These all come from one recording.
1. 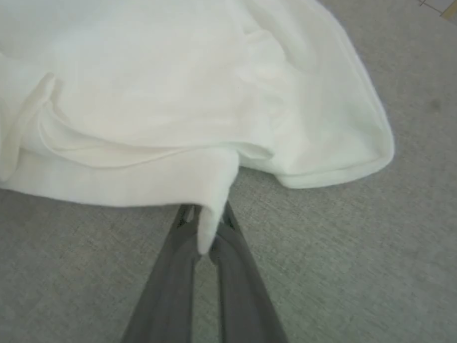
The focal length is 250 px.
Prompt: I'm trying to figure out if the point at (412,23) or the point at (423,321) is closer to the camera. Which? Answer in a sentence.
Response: Between the point at (412,23) and the point at (423,321), the one that comes first in depth is the point at (423,321).

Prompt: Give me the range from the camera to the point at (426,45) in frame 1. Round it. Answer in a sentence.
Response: The camera is separated from the point at (426,45) in frame 1 by 19 centimetres.

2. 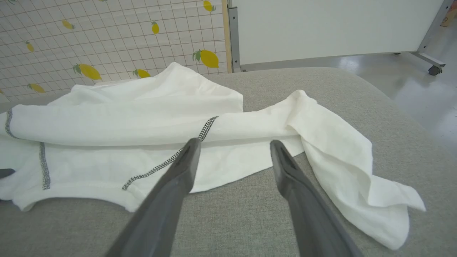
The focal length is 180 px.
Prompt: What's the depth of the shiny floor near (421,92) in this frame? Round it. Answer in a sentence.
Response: The camera sees the shiny floor near (421,92) at a depth of 85 centimetres.

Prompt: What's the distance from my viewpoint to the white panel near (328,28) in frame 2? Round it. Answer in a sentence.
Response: The range from the camera to the white panel near (328,28) in frame 2 is 92 centimetres.

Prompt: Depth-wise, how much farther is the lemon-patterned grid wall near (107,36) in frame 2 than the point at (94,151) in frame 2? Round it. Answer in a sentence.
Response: The camera's distance to the lemon-patterned grid wall near (107,36) in frame 2 is greater than its distance to the point at (94,151) in frame 2 by 52 centimetres.

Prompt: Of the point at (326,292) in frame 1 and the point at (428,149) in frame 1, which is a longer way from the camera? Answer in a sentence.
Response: Given the point at (326,292) in frame 1 and the point at (428,149) in frame 1, the farther one from the lens is the point at (428,149) in frame 1.

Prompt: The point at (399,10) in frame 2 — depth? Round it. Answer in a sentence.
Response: The camera sees the point at (399,10) in frame 2 at a depth of 87 centimetres.

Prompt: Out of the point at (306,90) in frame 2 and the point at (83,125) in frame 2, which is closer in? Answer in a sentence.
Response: Of the point at (306,90) in frame 2 and the point at (83,125) in frame 2, the shallower in depth is the point at (83,125) in frame 2.

